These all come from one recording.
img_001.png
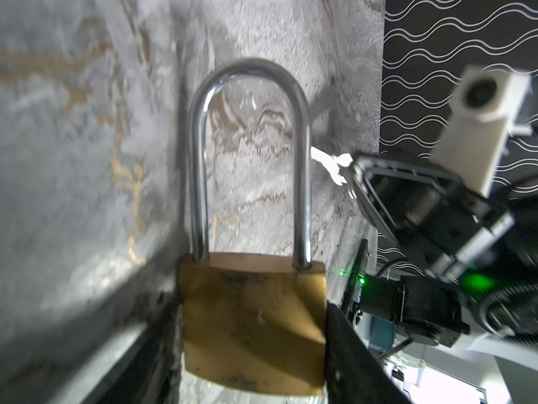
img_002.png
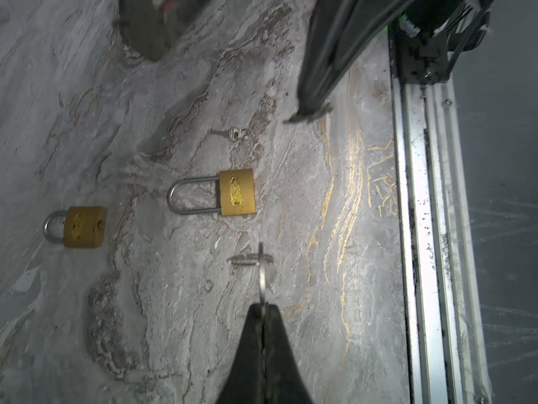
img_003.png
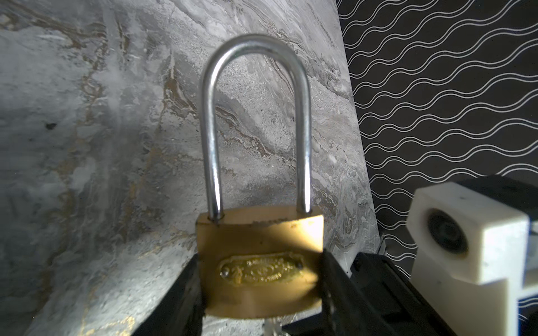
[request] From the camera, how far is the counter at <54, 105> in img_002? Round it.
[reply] 32cm
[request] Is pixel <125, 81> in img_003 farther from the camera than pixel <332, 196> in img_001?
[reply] No
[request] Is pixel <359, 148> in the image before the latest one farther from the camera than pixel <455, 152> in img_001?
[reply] Yes
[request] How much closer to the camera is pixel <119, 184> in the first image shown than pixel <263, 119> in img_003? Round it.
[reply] 15cm
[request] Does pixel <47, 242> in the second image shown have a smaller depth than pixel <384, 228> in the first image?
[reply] No
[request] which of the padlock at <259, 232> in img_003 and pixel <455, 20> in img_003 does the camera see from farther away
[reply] Pixel <455, 20> in img_003
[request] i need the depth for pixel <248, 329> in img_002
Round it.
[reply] 8cm
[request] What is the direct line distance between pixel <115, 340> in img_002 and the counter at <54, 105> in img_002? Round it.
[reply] 32cm
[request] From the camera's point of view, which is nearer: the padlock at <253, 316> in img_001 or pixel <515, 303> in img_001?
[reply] The padlock at <253, 316> in img_001
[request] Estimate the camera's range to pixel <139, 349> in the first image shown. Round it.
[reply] 7cm
